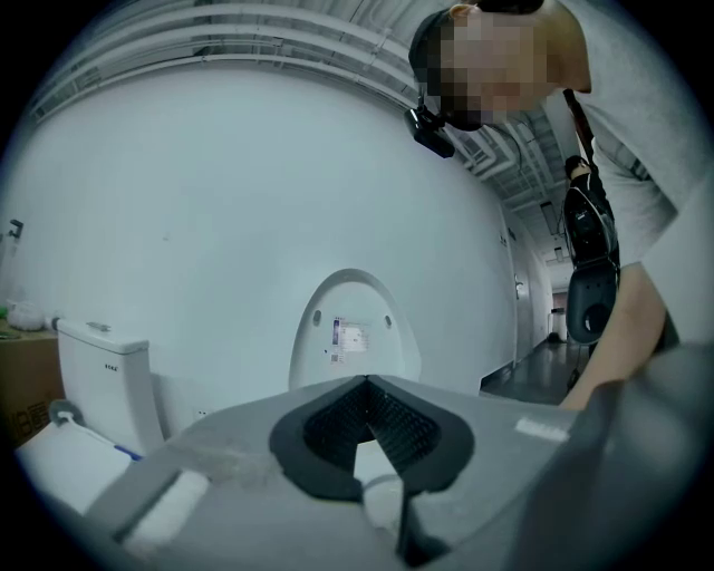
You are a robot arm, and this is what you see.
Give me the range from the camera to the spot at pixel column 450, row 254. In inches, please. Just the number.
37.7
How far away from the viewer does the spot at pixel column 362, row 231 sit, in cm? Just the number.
69.1
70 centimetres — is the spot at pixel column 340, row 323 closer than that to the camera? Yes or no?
yes
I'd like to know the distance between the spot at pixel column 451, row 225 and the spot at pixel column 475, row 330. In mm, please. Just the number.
737
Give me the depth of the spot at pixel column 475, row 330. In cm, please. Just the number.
99.9
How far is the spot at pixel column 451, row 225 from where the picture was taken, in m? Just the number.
1.025
